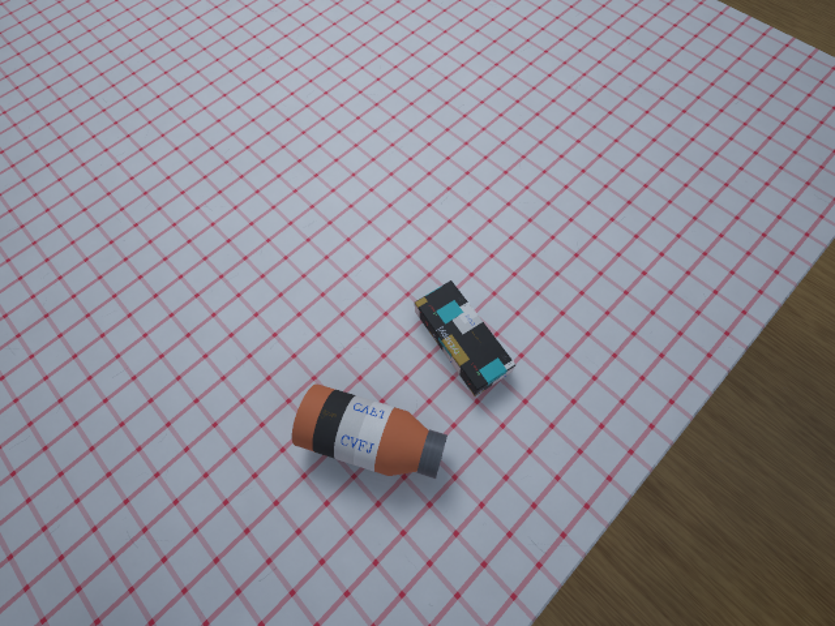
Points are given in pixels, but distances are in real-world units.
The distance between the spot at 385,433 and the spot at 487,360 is 94 mm.
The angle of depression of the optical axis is 67 deg.
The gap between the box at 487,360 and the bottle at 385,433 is 38 mm.
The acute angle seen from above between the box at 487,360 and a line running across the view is 57 deg.
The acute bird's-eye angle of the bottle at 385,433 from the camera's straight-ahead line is 68 deg.
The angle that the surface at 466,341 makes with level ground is 0 deg.
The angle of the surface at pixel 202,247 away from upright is 90 deg.
